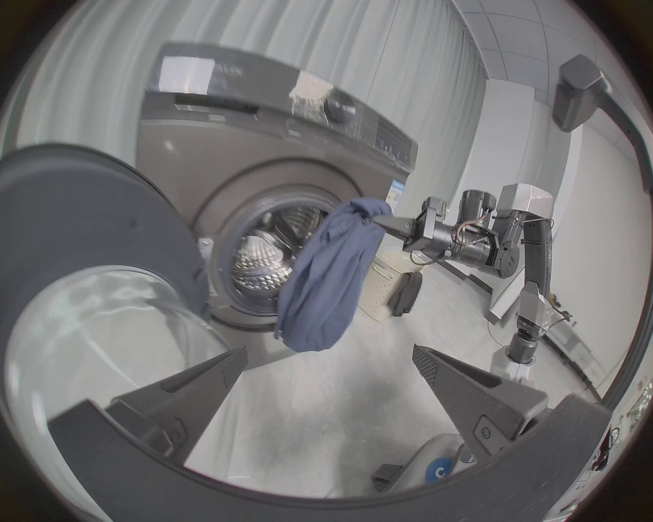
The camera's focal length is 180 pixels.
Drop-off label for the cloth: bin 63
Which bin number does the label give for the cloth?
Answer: The label gives bin 63.
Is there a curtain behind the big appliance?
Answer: Yes, a pale pleated curtain hangs behind it.
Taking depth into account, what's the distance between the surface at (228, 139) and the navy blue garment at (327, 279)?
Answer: That's roughly 25.8 centimetres.
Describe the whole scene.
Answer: A grey front-loading washing machine stands open in front of a pale curtain, with a robot arm to its right holding a blue cloth near the drum. A cream basket with a dark item hanging on its side sits on the light floor behind the cloth. The two jaws of the camera's own gripper reach in from the bottom of the view.
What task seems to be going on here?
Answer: A robot seems to be doing laundry, moving a piece of clothing at a washing machine.
